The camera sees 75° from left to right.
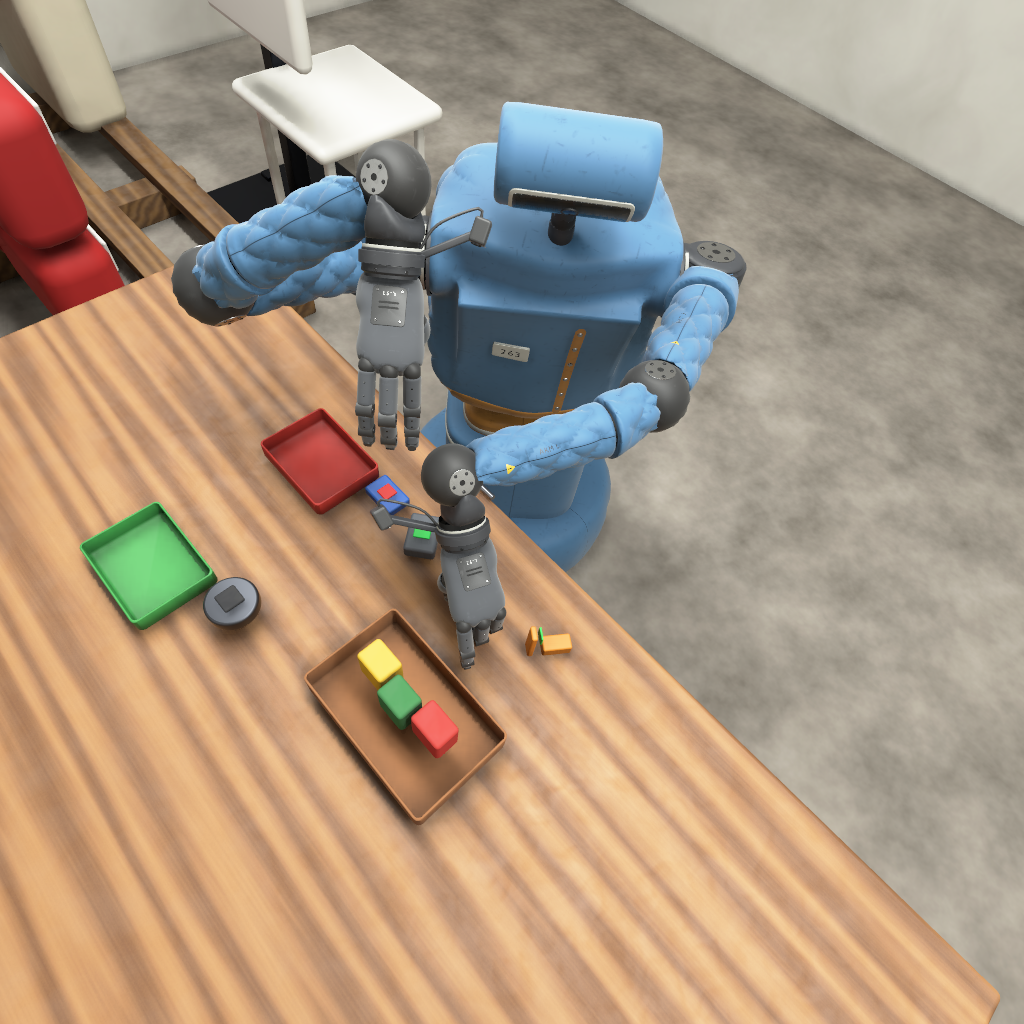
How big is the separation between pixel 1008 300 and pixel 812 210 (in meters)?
0.86

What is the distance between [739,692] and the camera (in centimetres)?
170.1

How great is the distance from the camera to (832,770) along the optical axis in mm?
1620

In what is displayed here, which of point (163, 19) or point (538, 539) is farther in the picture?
point (163, 19)

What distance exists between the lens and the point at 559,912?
73.3 centimetres

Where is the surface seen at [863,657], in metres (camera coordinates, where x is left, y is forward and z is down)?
(-0.951, 1.786, 0.394)

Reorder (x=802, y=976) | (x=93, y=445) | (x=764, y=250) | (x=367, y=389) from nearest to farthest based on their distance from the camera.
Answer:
1. (x=367, y=389)
2. (x=802, y=976)
3. (x=93, y=445)
4. (x=764, y=250)

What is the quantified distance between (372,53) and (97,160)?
55.83 inches

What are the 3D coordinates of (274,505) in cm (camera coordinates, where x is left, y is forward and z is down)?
(34.7, 96.5, -0.9)

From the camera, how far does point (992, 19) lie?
8.749 ft

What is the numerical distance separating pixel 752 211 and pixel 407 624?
2.70 m

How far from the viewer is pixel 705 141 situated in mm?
3081

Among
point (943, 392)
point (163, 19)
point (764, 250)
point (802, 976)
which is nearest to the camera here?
point (802, 976)

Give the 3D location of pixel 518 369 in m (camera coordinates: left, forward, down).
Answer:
(-0.012, 1.204, -0.260)

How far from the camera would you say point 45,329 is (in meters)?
1.10

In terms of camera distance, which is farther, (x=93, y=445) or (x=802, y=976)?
(x=93, y=445)

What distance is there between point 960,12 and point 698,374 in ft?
10.04

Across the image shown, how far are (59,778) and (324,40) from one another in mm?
3614

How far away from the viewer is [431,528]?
2.561 feet

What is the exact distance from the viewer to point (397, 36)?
3316mm

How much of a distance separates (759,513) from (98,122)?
2.70m

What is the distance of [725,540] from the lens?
1.94 meters

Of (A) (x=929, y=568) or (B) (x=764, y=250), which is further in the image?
(B) (x=764, y=250)
